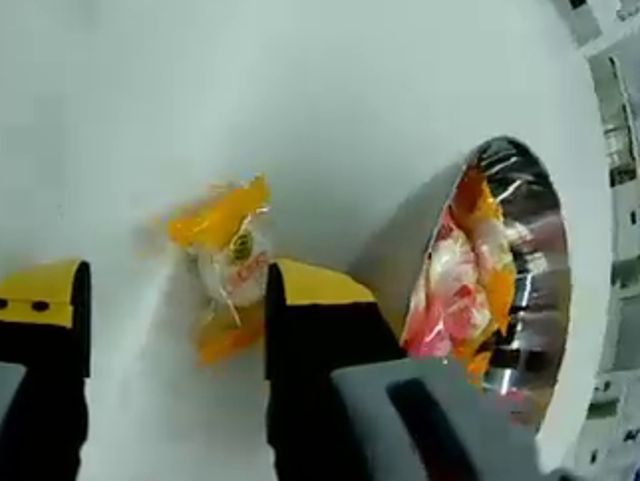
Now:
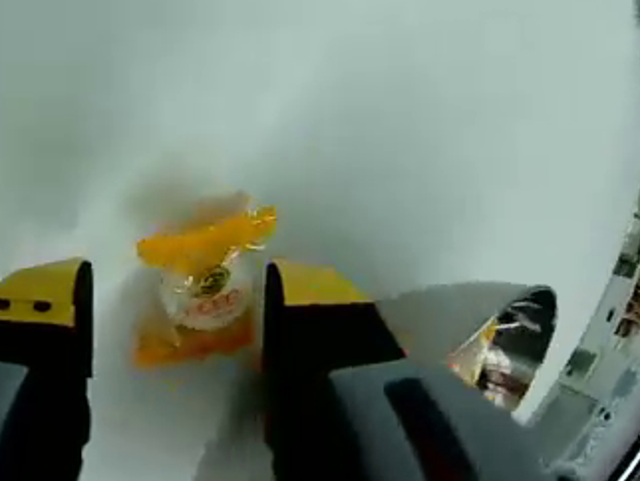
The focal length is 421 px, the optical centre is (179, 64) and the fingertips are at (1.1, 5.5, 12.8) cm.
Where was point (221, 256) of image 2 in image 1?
[239, 222]
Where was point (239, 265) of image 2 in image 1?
[256, 228]
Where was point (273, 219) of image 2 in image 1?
[266, 184]
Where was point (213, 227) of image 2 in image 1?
[225, 200]
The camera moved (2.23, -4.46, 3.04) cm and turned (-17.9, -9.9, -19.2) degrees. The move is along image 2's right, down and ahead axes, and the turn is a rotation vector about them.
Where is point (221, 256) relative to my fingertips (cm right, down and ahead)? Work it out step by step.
Same point in image 1: (239, 222)
Lens distortion: significant, but it mostly cancels in the depth
Without the rotation = (239, 222) rotated by (17.9, 9.9, 19.2) degrees = (275, 110)
Shift in y = 110 − 256 = -146 px
Pixels from centre = 110 − 64 = 46 px
Depth = (focal length × move down − pixels from centre × move ahead) / shift = (421 × (-4.46) − 46 × 3.04) / (-146) = (-1877.66 − 139.84) / (-146) = -2017.5 / (-146) = 13.8 cm
Right of the camera ≈ 1.5 cm
Down from the camera ≈ 6.8 cm
Offset = (right, down, depth) − fingertips = (1.5, 6.8, 13.8) − (1.1, 5.5, 12.8) = (0.4, 1.3, 1.0) cm
Would closing now pinch that exact spot? maybe
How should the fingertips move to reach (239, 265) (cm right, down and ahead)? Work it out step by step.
Same point in image 1: (256, 228)
Lens distortion: significant, but it mostly cancels in the depth
Without the rotation = (256, 228) rotated by (17.9, 9.9, 19.2) degrees = (289, 121)
Shift in y = 121 − 265 = -144 px
Pixels from centre = 121 − 64 = 57 px
Depth = (focal length × move down − pixels from centre × move ahead) / shift = (421 × (-4.46) − 57 × 3.04) / (-144) = (-1877.66 − 173.28) / (-144) = -2050.94 / (-144) = 14.2 cm
Right of the camera ≈ 2.2 cm
Down from the camera ≈ 7.4 cm
Offset = (right, down, depth) − fingertips = (2.2, 7.4, 14.2) − (1.1, 5.5, 12.8) = (1.1, 1.9, 1.4) cm
Would closing now pinch that exact spot? no
